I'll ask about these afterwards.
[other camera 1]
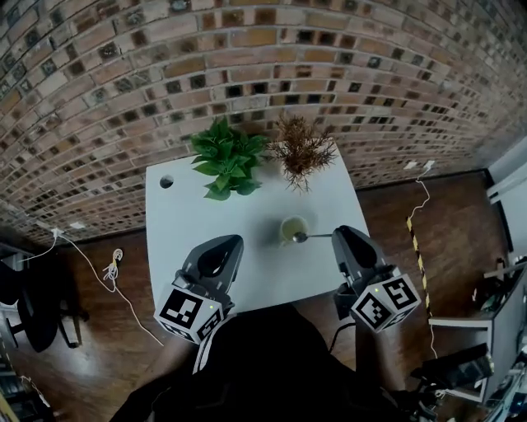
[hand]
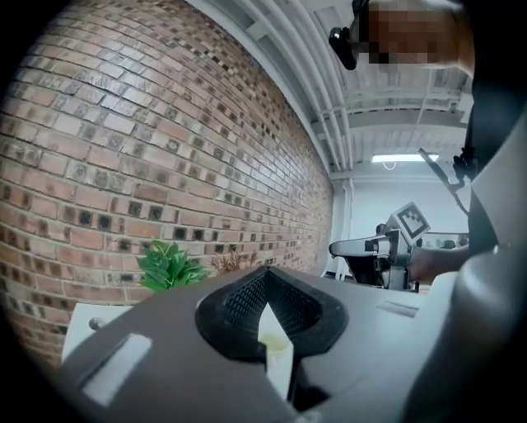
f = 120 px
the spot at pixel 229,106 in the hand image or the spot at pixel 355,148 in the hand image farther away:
the spot at pixel 355,148 in the hand image
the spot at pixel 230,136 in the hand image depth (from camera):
55.6 cm
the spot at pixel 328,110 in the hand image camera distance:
112.2 cm
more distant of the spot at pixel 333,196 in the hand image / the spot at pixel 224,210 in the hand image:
the spot at pixel 333,196 in the hand image
